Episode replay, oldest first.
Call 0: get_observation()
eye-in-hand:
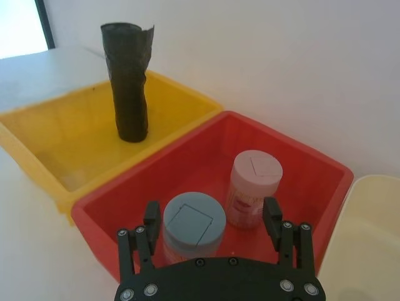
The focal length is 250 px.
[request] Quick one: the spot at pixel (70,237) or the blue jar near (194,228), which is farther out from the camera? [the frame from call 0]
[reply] the spot at pixel (70,237)
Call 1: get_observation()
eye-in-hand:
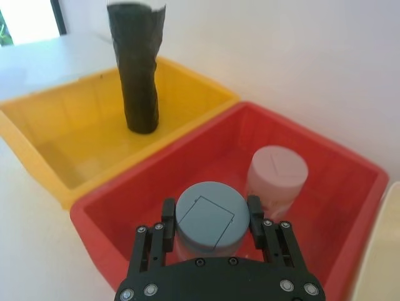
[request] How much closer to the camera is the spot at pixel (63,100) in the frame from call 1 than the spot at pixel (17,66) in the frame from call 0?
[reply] 21.8 centimeters
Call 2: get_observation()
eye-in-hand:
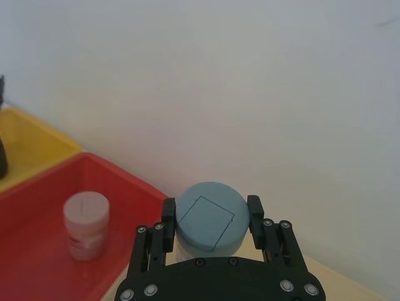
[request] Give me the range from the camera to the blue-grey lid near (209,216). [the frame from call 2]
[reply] 15.7 centimeters
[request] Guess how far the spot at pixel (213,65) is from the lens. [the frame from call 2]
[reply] 32.7 centimeters
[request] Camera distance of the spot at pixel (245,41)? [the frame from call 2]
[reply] 29.9 centimeters
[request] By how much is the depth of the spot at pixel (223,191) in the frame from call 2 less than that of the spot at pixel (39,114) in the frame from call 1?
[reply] 14.2 centimeters
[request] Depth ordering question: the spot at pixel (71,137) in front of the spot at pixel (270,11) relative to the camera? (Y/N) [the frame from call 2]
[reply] N
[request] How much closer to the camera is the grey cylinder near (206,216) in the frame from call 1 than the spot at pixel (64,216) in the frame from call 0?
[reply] 11.3 centimeters
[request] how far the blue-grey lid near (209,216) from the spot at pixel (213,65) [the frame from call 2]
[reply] 23.0 centimeters
